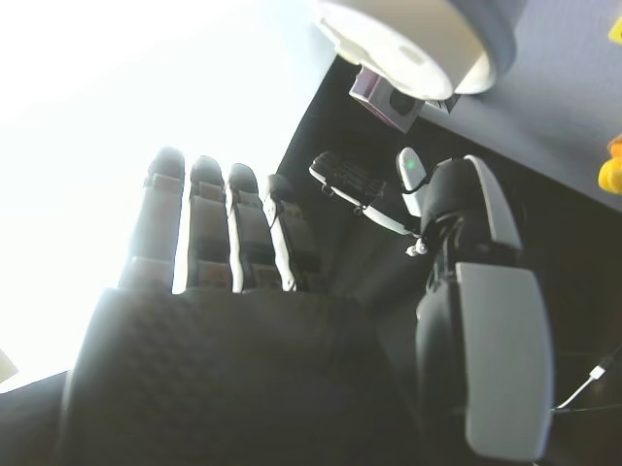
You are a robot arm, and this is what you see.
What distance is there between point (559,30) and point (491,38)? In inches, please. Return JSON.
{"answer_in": 11.2}
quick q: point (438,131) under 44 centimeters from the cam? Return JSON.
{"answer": false}
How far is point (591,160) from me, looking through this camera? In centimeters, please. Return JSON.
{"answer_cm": 53.9}
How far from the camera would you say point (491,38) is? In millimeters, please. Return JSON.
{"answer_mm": 124}
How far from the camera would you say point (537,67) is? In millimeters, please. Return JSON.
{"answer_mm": 384}
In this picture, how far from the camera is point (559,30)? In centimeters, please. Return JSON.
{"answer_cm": 30.7}
